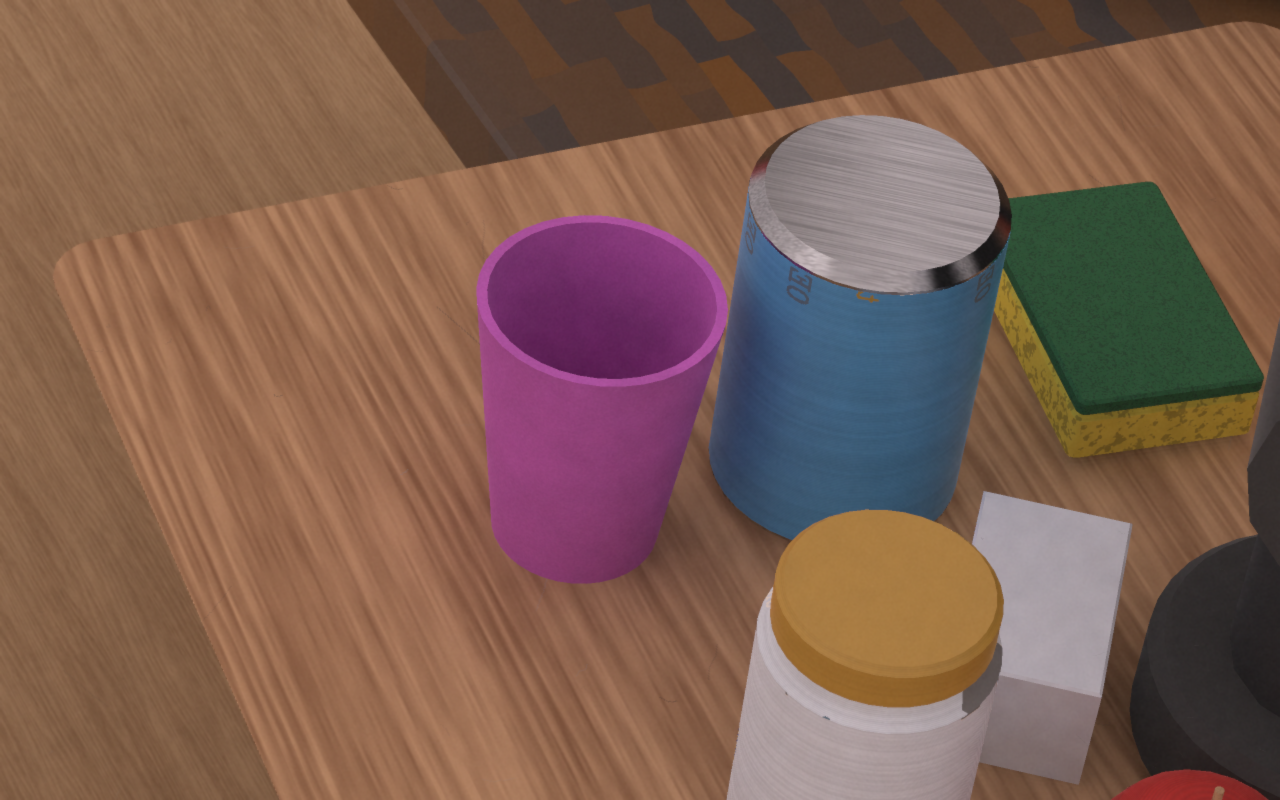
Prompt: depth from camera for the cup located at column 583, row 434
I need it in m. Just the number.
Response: 1.113

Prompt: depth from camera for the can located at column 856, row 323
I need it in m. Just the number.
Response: 1.117

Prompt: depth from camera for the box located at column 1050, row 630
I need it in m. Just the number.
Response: 1.118

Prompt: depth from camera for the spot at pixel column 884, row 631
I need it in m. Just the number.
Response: 1.013

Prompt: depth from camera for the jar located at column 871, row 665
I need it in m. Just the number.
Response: 1.005

